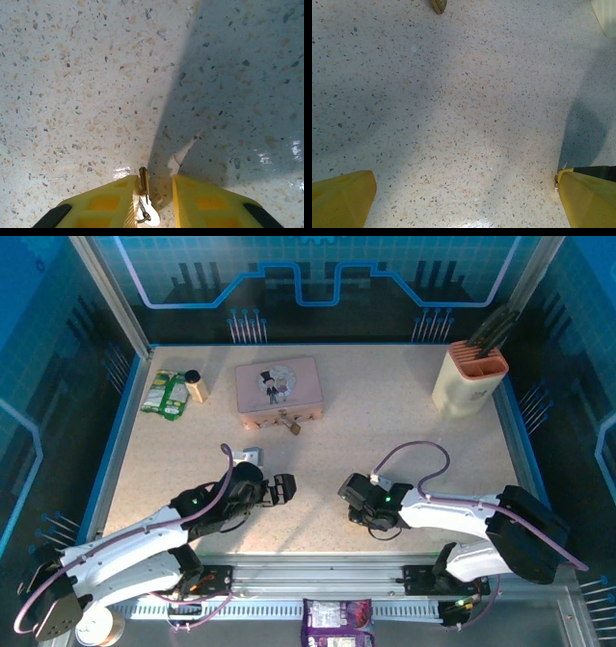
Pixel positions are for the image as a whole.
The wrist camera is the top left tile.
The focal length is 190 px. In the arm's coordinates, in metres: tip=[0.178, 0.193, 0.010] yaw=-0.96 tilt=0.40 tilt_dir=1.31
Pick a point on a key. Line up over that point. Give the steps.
Key: pixel (143, 187)
Going straight down, the gripper lands at: (156, 182)
Error right in the image ≈ -0.007 m
Error up in the image ≈ -0.003 m
Image right, in the arm's axes = (cos(yaw), sin(yaw)) = (cos(-0.96), sin(-0.96)) = (0.574, -0.819)
Image up, in the arm's axes = (-sin(yaw), cos(yaw)) = (0.819, 0.574)
Move = error right × image right + error up × image up = -0.007 × (0.574, -0.819) + (-0.003) × (0.819, 0.574) = (-0.006, 0.004) m
Target = tip + move = (0.178, 0.193) + (-0.006, 0.004) = (0.172, 0.197) m
Distance to move = √((-0.006)² + 0.004²) = 0.007 m
Lined up to begin with (within 0.02 m)? 0.007 < 0.02, so yes
